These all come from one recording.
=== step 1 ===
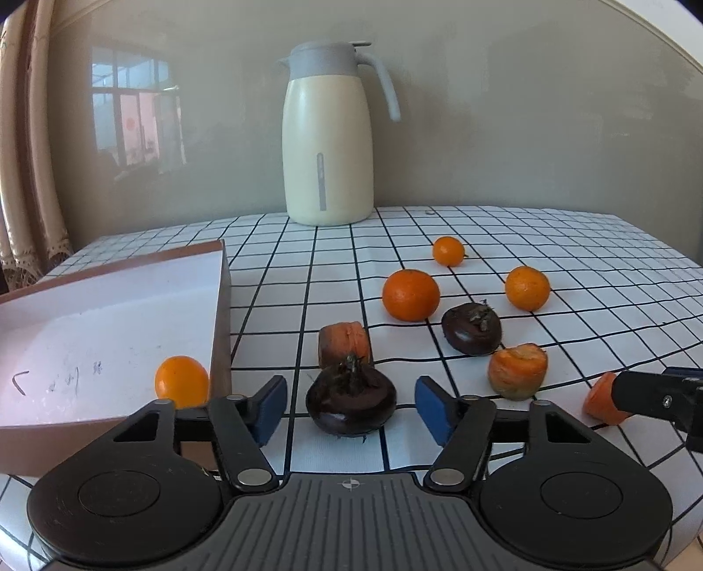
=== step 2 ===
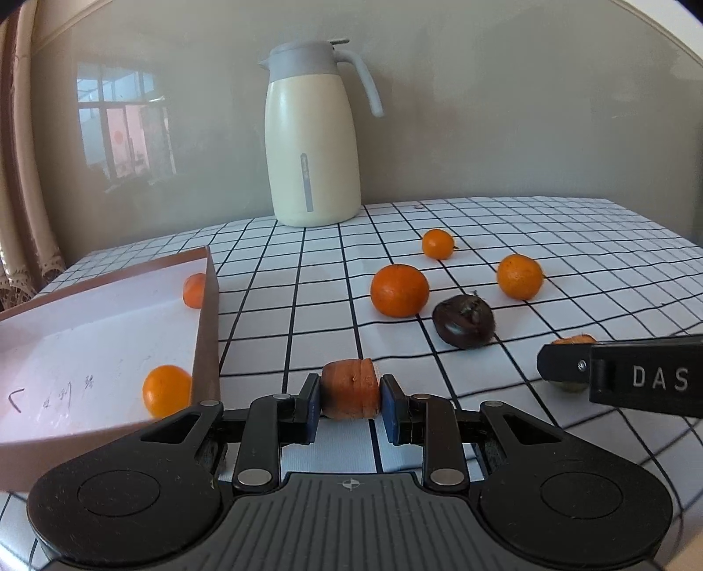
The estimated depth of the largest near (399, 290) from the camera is 223 millimetres.
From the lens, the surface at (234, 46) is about 396 millimetres away.
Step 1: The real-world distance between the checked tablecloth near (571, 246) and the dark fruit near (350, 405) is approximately 404 millimetres.
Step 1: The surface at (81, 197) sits 492 millimetres from the camera.
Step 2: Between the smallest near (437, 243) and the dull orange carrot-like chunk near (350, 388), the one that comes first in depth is the dull orange carrot-like chunk.
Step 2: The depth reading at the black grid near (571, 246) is 336 millimetres.
